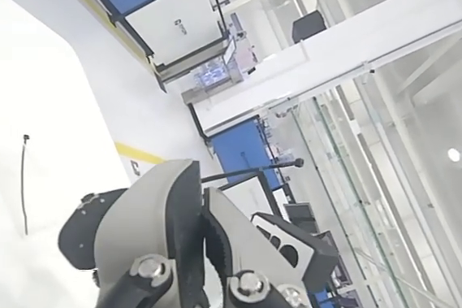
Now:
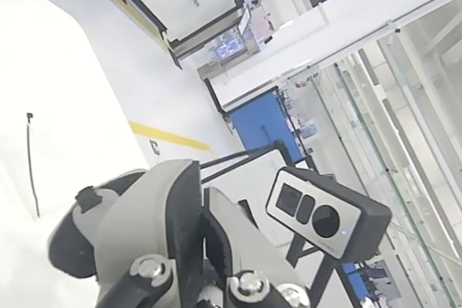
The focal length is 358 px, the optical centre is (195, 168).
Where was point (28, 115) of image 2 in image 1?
[25, 137]
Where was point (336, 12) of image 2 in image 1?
[316, 50]
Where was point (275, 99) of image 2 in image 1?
[256, 127]
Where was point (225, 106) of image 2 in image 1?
[207, 130]
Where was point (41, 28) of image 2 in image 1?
[37, 49]
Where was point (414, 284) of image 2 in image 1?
out of view
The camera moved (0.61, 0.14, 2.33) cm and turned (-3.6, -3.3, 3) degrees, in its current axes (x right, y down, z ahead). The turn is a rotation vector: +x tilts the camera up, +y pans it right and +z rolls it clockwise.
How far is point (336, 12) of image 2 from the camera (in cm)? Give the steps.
Match in image 1: (316, 50)
Lens distortion: small
Without the rotation = (316, 50) rotated by (3.6, 3.3, -3) degrees = (335, 15)
Shift in y = 15 - 12 = 3 px, too small to triangulate
Estimated depth ~ 286.0 cm
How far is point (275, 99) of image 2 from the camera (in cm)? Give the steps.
Match in image 1: (256, 127)
Lens distortion: small
Without the rotation = (256, 127) rotated by (3.6, 3.3, -3) degrees = (275, 100)
Shift in y = 100 - 99 = 1 px, too small to triangulate
Estimated depth ~ 332.2 cm
